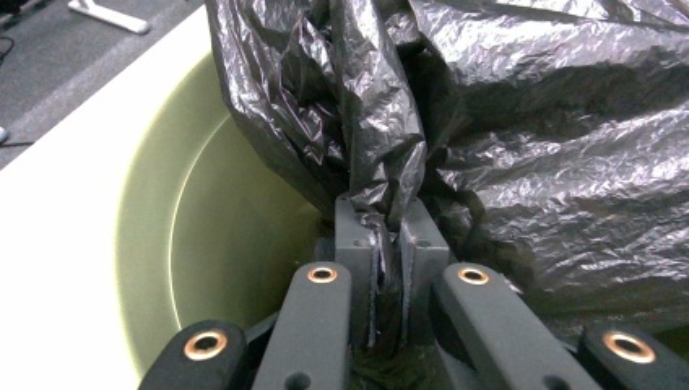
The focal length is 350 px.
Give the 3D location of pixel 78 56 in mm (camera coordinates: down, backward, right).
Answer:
(-628, -1585, -1199)

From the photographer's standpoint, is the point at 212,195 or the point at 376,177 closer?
the point at 376,177

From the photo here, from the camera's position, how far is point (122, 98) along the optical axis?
42.4 cm

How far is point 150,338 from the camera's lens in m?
0.083

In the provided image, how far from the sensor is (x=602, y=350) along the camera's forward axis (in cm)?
5.5

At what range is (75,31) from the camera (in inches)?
66.59

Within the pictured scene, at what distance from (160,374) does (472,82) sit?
9.5 centimetres

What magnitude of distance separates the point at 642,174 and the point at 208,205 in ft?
0.531

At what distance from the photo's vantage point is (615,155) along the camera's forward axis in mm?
103

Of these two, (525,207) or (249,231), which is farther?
(249,231)

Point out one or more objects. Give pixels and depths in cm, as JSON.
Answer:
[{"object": "bag", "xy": [522, 147], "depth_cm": 11.0}]

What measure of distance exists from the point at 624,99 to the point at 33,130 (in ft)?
5.889

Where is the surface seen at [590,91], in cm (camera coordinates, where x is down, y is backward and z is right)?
(-3.0, -10.2, 7.2)

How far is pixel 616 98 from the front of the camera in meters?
0.104

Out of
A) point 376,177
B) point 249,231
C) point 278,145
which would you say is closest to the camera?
point 376,177

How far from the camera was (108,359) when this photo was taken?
0.269 metres

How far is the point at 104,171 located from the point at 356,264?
1.249 ft

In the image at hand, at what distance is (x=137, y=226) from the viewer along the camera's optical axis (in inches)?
3.95
